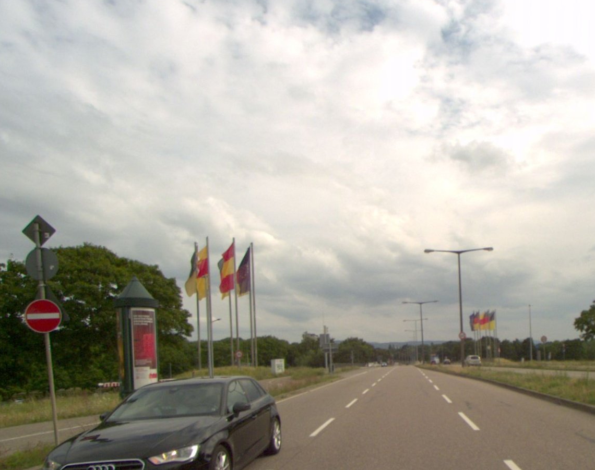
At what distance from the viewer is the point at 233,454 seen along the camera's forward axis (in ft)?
18.9

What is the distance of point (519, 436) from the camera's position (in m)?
8.52

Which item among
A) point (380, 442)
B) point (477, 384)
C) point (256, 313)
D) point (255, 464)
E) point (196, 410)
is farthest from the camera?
point (256, 313)

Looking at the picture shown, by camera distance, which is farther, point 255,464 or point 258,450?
point 258,450

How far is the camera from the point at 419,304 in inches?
2805

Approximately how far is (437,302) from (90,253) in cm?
4668

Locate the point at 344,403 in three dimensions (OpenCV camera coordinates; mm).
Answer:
(1704, 6216, 17224)

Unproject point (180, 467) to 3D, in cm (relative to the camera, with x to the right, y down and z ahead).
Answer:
(-123, 243, 501)

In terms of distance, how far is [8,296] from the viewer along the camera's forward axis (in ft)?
132

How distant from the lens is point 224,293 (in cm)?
7987

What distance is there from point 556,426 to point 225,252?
66.4m

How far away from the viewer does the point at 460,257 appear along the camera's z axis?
38.0 meters

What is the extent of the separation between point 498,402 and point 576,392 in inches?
105

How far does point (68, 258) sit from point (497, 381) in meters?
35.2

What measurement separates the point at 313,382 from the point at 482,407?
57.0ft

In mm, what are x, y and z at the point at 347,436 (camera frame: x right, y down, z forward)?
(1012, 4238, 9644)

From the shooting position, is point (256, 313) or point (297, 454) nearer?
point (297, 454)

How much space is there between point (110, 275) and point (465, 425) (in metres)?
36.8

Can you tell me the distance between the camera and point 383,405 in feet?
50.6

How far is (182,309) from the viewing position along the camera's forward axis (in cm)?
4995

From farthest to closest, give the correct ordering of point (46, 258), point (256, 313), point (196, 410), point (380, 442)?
1. point (256, 313)
2. point (46, 258)
3. point (380, 442)
4. point (196, 410)

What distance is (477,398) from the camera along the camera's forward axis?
1681 centimetres

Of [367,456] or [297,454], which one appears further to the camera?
[297,454]
